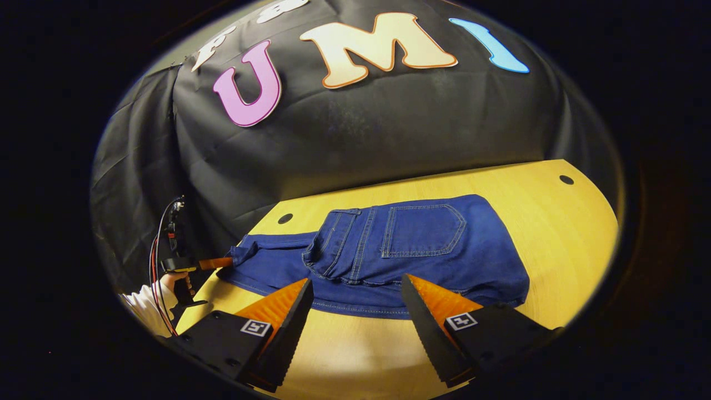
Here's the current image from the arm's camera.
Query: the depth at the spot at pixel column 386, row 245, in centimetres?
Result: 25.4 cm
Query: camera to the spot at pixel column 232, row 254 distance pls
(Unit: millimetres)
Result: 382 mm
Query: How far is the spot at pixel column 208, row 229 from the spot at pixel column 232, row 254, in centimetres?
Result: 43.3 cm
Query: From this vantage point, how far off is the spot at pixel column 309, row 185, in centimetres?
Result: 55.7 cm
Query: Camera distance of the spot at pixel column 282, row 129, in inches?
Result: 17.1 in
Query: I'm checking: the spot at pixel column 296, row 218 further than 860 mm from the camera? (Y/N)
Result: N
